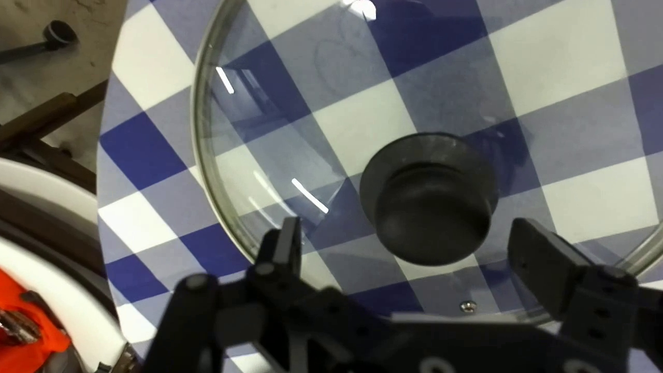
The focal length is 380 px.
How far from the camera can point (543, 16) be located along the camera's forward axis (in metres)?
0.159

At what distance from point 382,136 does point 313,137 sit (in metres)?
0.037

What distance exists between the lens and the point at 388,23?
0.172 m

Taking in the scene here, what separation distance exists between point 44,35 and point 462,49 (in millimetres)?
1278

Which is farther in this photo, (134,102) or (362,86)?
(134,102)

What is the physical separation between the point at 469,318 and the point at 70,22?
125.7cm

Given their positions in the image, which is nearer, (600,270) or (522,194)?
(600,270)

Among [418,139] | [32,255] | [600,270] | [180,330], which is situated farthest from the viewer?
[32,255]

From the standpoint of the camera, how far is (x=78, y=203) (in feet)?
2.469

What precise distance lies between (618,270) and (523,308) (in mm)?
133

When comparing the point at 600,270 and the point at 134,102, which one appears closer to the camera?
the point at 600,270

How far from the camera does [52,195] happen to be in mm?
749

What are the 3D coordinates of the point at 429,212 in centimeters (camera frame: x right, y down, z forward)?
(3.9, 1.0, 15.1)

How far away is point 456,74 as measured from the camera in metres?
0.177

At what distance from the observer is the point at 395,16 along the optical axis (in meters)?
0.170

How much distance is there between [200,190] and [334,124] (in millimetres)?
102

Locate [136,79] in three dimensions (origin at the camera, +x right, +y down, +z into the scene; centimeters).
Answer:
(-10.9, -6.0, 21.2)

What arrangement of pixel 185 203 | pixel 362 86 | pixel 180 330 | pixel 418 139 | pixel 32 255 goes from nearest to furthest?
1. pixel 180 330
2. pixel 418 139
3. pixel 362 86
4. pixel 185 203
5. pixel 32 255

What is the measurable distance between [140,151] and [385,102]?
6.09 inches

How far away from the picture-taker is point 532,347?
88 millimetres

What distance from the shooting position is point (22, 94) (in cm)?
119.1

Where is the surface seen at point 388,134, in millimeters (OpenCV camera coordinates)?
(29, -28, 198)

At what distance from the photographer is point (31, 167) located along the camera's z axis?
0.732 meters
